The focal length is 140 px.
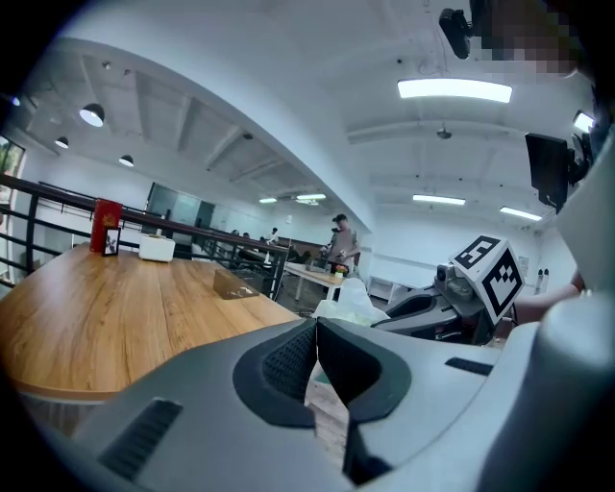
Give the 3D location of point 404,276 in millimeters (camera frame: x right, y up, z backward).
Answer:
(2898, -1009, -4131)

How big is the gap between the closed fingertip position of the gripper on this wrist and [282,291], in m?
3.346

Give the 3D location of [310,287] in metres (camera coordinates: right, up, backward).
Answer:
(-0.040, -1.279, -4.194)

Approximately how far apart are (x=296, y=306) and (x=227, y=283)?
7.528 ft

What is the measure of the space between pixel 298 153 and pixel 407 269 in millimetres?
4442

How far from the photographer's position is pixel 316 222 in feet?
19.149

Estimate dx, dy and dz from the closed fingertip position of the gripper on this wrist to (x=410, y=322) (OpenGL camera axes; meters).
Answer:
(0.106, -0.037, -0.028)

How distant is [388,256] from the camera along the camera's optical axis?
4.510m

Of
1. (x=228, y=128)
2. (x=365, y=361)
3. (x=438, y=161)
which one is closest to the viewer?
(x=365, y=361)

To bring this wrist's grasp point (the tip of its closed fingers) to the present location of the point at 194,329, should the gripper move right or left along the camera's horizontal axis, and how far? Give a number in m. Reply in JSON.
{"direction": "left", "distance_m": 0.347}

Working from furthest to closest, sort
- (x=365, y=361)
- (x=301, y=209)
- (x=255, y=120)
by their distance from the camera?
(x=301, y=209), (x=255, y=120), (x=365, y=361)

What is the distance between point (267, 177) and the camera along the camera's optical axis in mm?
5432

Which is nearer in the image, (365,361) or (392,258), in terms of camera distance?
(365,361)

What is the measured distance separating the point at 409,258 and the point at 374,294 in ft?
5.391

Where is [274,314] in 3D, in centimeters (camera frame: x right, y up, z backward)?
(-16.1, -30.0, -57.7)

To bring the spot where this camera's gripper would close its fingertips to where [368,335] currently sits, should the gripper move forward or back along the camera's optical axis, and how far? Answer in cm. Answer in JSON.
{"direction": "back", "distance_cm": 3.5}

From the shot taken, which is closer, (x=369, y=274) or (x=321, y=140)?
(x=321, y=140)

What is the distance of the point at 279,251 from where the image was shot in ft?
6.137

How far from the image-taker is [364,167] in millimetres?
3519

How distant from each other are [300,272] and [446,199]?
3.629 m

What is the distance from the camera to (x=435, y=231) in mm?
3780

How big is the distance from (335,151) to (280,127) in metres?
1.359

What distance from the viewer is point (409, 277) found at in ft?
13.194

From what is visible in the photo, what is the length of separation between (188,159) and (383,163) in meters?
7.210

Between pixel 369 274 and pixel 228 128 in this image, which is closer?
pixel 228 128

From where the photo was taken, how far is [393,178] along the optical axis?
3.600 m

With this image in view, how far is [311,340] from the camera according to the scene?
9.3 centimetres
